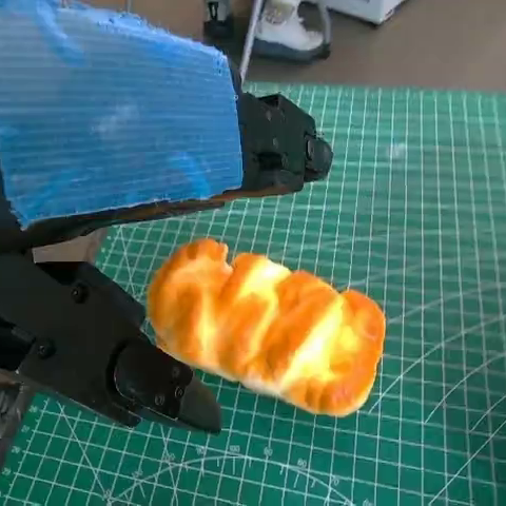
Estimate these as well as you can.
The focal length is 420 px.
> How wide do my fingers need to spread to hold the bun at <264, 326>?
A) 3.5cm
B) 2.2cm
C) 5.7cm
C
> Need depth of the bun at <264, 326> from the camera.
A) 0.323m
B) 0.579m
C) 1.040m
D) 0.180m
D
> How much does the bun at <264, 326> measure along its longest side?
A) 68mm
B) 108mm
B
